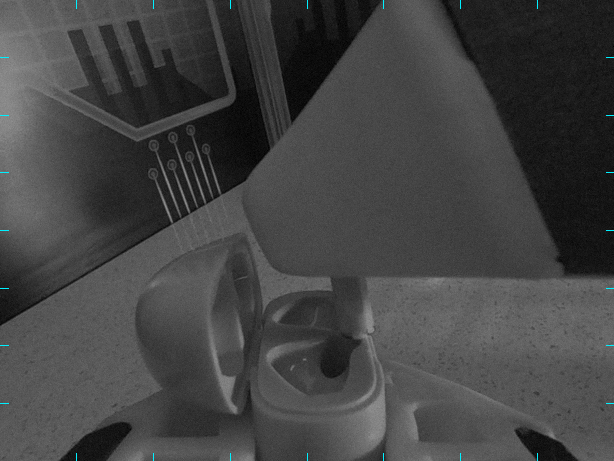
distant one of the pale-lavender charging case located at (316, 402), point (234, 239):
Point (234, 239).
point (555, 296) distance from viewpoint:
371mm.
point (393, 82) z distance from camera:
45mm.
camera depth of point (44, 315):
509mm.
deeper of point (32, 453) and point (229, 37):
Point (229, 37).
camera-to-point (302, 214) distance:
56mm.
